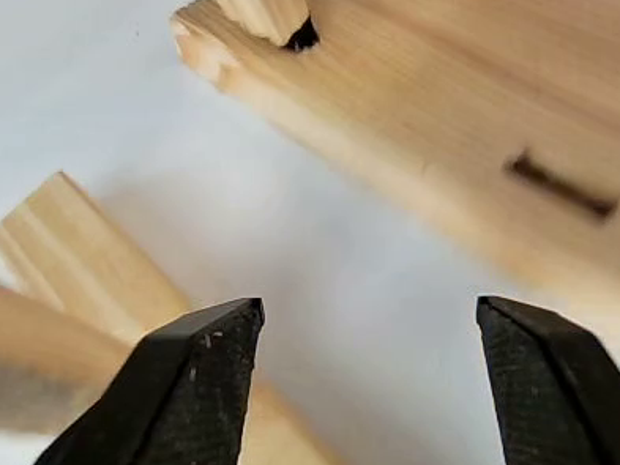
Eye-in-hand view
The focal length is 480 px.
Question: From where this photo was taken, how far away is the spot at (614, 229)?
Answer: 0.134m

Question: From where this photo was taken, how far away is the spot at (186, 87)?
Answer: 0.233m

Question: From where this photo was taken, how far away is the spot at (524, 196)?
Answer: 0.147m

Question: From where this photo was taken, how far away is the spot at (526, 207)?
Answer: 0.144m

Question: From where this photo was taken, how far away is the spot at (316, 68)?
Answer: 0.197m

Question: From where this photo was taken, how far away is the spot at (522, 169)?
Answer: 0.153m

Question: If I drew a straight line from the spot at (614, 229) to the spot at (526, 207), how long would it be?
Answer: 0.026m

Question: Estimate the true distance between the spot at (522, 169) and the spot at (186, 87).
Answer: 0.155m

